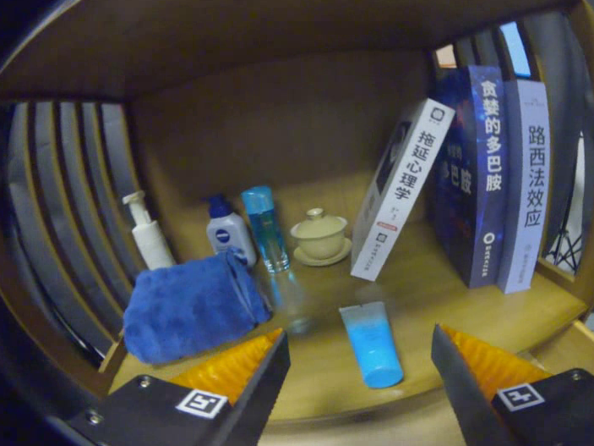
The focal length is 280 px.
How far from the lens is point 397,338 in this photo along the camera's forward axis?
223 millimetres

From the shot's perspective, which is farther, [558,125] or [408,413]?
[558,125]

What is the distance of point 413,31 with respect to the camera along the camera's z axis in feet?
0.862

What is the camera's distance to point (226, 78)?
372 millimetres

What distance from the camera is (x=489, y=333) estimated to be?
189 millimetres

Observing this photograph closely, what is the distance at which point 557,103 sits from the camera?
0.410m

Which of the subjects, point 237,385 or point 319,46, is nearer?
point 237,385

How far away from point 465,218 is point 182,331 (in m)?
0.318

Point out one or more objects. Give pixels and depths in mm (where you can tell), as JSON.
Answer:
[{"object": "clear blue bottle", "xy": [267, 228]}, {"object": "white pump bottle", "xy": [149, 233], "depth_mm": 360}, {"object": "wooden countertop", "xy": [422, 294], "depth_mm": 275}, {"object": "blue tube", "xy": [371, 343], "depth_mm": 194}, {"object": "folded blue towel", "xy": [190, 306], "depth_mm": 250}, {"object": "saucer", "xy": [328, 261], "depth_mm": 374}]

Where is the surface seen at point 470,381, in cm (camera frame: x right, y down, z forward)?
(6.0, 6.9, 7.2)

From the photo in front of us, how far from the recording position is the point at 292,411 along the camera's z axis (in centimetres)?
16.9

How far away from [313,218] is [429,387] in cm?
28.3

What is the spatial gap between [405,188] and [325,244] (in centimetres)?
14.0

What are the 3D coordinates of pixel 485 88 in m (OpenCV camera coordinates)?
(0.155, -0.140, 0.173)

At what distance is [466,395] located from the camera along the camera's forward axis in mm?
70

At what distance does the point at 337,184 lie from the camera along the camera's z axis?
44.2cm

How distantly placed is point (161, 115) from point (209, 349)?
394 mm

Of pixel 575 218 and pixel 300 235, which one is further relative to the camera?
pixel 575 218
